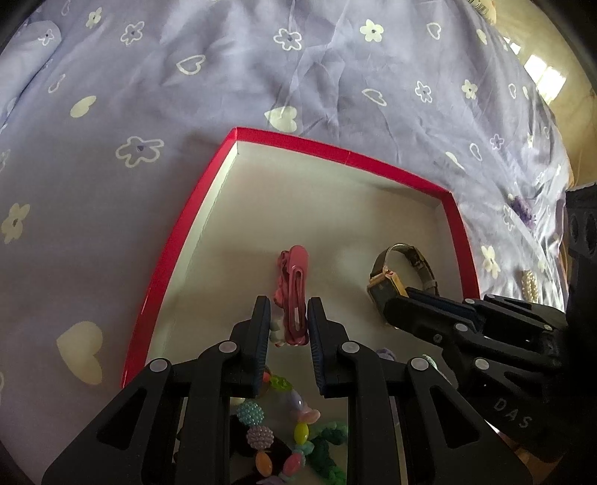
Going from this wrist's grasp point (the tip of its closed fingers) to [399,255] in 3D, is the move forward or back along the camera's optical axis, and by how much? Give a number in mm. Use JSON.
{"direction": "forward", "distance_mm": 33}

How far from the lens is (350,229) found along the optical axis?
16.7 cm

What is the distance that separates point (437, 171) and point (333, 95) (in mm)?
158

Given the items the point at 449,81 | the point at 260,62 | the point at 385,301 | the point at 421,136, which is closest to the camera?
the point at 385,301

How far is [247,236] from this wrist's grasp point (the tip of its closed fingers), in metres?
0.052

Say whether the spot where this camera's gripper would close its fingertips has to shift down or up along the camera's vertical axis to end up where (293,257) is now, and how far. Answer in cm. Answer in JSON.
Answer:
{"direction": "up", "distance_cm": 2.8}

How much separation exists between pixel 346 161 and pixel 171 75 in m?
0.231

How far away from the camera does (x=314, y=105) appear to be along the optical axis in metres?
0.228

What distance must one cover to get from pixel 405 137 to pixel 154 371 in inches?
12.29

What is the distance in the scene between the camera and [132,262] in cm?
11.5

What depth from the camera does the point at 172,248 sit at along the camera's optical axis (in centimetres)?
11.4

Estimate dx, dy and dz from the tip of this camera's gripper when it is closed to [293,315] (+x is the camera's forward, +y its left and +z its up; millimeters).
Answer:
(-13, -3, -2)

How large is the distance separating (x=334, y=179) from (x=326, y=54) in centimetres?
23.1

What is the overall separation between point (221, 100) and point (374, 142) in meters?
0.169

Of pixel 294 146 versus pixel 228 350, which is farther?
pixel 294 146

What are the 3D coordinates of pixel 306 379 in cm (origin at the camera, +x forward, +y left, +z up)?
(11.2, -1.0, -7.4)

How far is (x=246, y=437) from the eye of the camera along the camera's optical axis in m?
0.079

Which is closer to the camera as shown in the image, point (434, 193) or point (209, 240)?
point (209, 240)

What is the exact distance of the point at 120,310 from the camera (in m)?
0.100

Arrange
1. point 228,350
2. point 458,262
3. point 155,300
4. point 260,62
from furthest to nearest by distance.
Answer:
point 260,62 → point 458,262 → point 155,300 → point 228,350

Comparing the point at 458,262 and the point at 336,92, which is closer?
the point at 458,262

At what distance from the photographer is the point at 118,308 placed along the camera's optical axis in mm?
100

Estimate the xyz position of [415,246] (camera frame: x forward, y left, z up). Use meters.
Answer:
(0.171, -0.106, -0.001)

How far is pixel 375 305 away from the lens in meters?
0.141

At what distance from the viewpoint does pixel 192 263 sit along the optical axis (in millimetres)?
134

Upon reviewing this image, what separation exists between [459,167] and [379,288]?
0.257m

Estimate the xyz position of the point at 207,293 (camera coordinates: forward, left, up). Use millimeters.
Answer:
(127, 47, -28)
